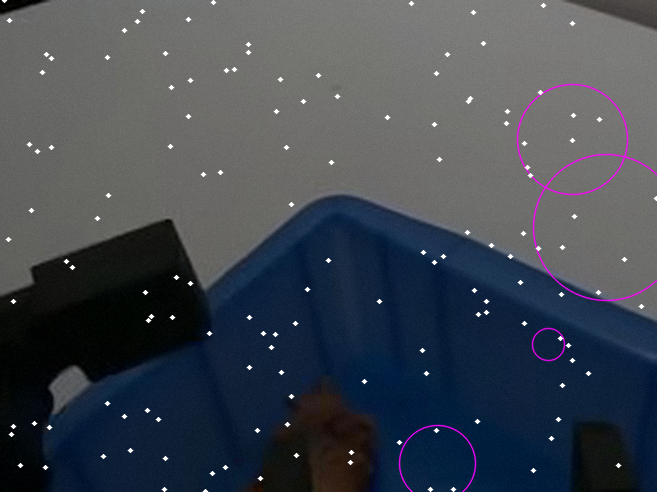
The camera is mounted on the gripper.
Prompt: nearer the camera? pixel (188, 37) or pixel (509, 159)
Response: Pixel (509, 159)

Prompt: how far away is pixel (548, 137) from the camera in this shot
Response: 443mm

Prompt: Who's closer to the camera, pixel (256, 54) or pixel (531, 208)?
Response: Pixel (531, 208)

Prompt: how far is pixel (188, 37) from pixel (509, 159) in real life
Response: 213mm

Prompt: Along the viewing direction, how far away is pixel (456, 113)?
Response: 466mm

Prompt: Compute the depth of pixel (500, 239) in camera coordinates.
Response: 405mm

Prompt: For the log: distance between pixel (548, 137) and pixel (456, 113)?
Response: 49mm

